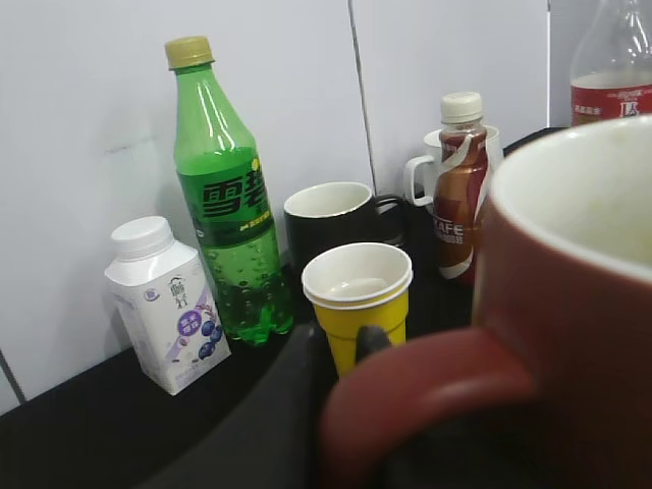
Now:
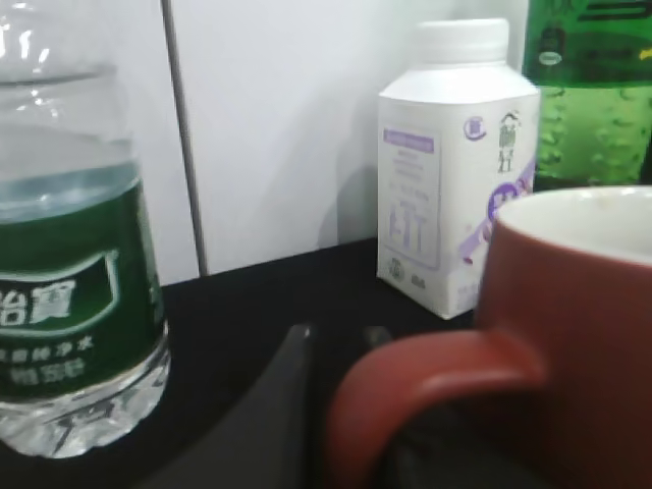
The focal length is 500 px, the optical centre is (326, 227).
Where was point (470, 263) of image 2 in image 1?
[177, 361]
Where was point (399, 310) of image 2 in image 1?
[147, 396]
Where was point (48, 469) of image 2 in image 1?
out of view
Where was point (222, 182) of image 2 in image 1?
[21, 342]
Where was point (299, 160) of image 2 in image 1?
[74, 310]
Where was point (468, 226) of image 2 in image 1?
[168, 343]
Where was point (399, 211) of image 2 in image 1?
[135, 337]
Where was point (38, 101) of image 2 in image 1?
out of view
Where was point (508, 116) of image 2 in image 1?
[174, 279]
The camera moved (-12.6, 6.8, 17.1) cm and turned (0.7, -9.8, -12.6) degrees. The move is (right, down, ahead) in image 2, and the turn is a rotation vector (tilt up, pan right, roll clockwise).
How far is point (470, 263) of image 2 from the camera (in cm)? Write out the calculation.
Match in image 1: (177, 361)
Lens distortion: small
Without the rotation = (177, 361) rotated by (-0.7, 9.8, 12.6) degrees = (241, 337)
Parallax in x = 241 - 470 = -229 px
Pixels from centre = 241 - 326 = -85 px
Depth = (focal length · move right - pixels from centre · move ahead) / parallax = (500 · (-12.6) - (-85) · 17.1) / (-229) = (-6300 - (-1453.5)) / (-229) = -4846.5 / (-229) = 21.2 cm
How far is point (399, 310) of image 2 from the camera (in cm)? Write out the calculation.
Match in image 1: (147, 396)
Lens distortion: small
Without the rotation = (147, 396) rotated by (-0.7, 9.8, 12.6) degrees = (207, 362)
Parallax in x = 207 - 399 = -192 px
Pixels from centre = 207 - 326 = -119 px
Depth = (focal length · move right - pixels from centre · move ahead) / parallax = (500 · (-12.6) - (-119) · 17.1) / (-192) = (-6300 - (-2034.9)) / (-192) = -4265.1 / (-192) = 22.2 cm
